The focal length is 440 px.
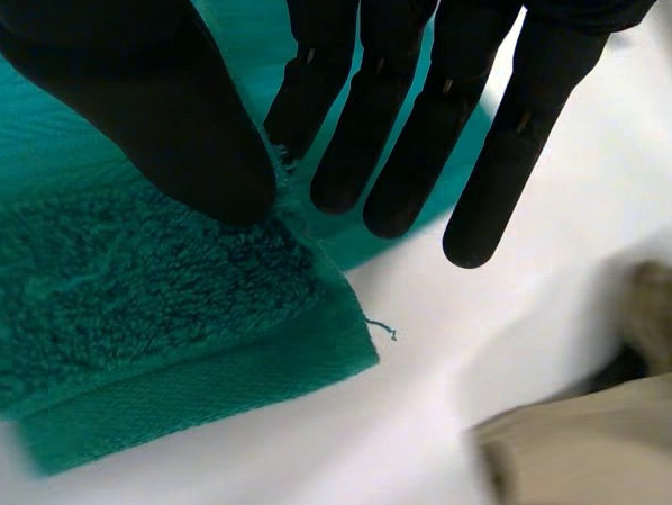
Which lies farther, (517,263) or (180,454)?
(517,263)

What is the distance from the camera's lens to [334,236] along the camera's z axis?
0.666 ft

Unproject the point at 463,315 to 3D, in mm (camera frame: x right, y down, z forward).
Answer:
(66, 33, 231)

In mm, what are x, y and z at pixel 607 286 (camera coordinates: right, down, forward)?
(187, 23, 305)

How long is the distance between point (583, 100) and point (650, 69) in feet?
0.568

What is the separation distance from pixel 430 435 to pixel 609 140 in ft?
0.993

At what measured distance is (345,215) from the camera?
0.685ft

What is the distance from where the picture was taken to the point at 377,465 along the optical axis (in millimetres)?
187

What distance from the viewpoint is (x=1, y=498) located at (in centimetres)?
13.0

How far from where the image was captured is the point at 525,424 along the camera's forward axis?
8.69 inches

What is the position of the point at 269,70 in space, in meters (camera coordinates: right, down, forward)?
(-0.032, -0.086, 0.208)

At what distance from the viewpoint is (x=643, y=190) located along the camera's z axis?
376 millimetres

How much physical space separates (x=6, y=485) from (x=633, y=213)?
41.7 cm

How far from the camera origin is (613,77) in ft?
1.322

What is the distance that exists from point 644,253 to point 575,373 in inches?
5.73

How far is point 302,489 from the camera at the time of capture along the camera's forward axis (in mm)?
170

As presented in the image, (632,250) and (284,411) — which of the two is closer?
(284,411)

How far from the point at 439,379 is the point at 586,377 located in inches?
4.57

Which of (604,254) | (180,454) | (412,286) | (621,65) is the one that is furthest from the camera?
(621,65)

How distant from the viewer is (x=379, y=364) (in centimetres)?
19.9

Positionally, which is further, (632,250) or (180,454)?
(632,250)

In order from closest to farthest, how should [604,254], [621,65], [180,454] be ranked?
[180,454] < [604,254] < [621,65]

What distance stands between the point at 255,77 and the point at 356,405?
0.507 feet
